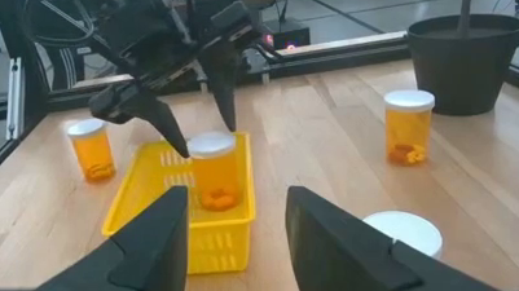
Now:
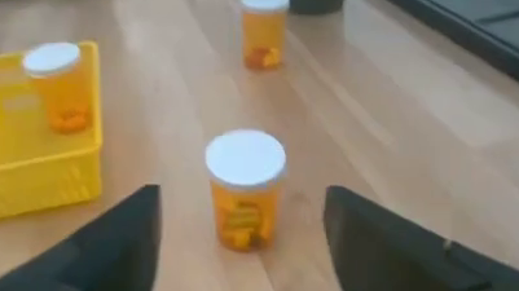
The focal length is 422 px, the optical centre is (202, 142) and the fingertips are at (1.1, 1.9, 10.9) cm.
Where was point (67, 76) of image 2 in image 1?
[223, 159]
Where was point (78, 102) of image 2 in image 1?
[228, 184]
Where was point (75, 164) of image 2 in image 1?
[229, 233]
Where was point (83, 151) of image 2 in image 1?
[238, 221]
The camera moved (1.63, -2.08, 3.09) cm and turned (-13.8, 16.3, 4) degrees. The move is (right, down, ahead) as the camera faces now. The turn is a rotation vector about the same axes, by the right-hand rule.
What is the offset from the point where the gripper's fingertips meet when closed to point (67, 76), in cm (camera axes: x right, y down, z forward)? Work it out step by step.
Same point in image 1: (223, 159)
Lens distortion: small
Corrected for the turn = (223, 159) rotated by (13.8, -16.3, -4) degrees = (97, 57)
Disparity in x = 97 - 67 = 30 px
Pixels from centre = 97 - 202 = -105 px
Depth = (focal length * move right - pixels from centre * move ahead) / disparity = (422 * 1.63 - (-105) * 3.09) / 30 = (687.86 - (-324.45)) / 30 = 1012.31 / 30 = 33.7 cm
Right of the camera = (x - centre x) * depth / focal length = (67 - 202) * 33.7 / 422 = -10.8 cm
Down from the camera = (y - centre y) * depth / focal length = (76 - 142) * 33.7 / 422 = -5.3 cm
Offset = (right, down, depth) - fingertips = (-10.8, -5.3, 33.7) - (1.1, 1.9, 10.9) = (-11.9, -7.2, 22.8) cm
Would closing now pinch that exact spot? no
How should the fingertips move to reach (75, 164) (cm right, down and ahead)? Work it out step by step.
Same point in image 1: (229, 233)
Lens distortion: small
Corrected for the turn = (229, 233) rotated by (13.8, -16.3, -4) degrees = (110, 132)
Disparity in x = 110 - 75 = 35 px
Pixels from centre = 110 - 202 = -92 px
Depth = (focal length * move right - pixels from centre * move ahead) / disparity = (422 * 1.63 - (-92) * 3.09) / 35 = (687.86 - (-284.28)) / 35 = 972.14 / 35 = 27.8 cm
Right of the camera = (x - centre x) * depth / focal length = (75 - 202) * 27.8 / 422 = -8.4 cm
Down from the camera = (y - centre y) * depth / focal length = (164 - 142) * 27.8 / 422 = 1.4 cm
Offset = (right, down, depth) - fingertips = (-8.4, 1.4, 27.8) - (1.1, 1.9, 10.9) = (-9.5, -0.5, 16.9) cm
Would closing now pinch that exact spot? no
